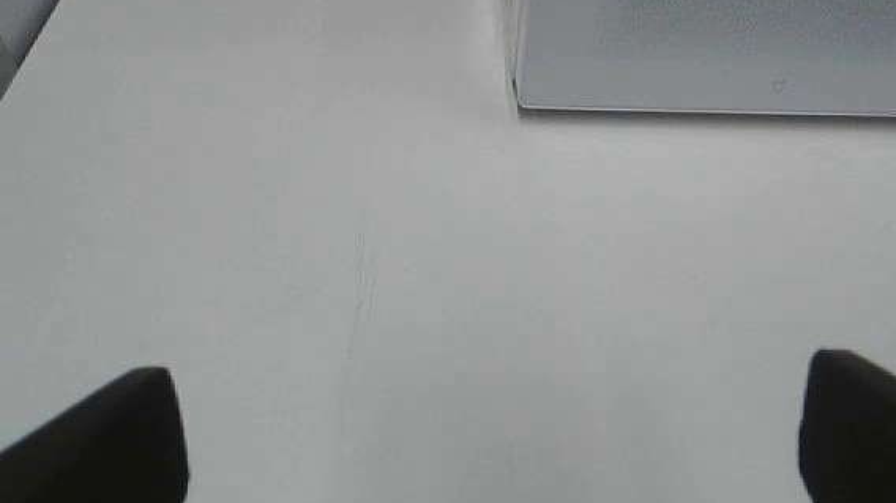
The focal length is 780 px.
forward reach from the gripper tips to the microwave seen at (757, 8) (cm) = 39
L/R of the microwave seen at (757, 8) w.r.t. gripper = right
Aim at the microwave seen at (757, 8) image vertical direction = up
